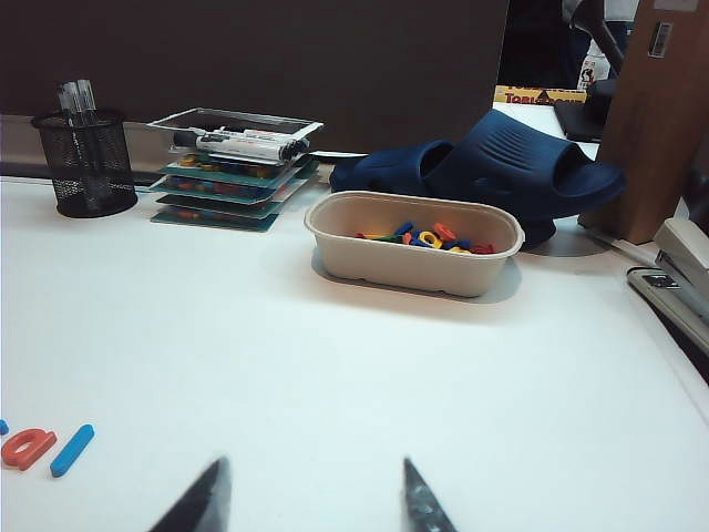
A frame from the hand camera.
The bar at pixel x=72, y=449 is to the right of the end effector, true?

No

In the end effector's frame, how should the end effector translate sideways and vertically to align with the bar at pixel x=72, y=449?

Left 15.1 cm, down 14.9 cm

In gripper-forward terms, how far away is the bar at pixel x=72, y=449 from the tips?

~11.7 cm

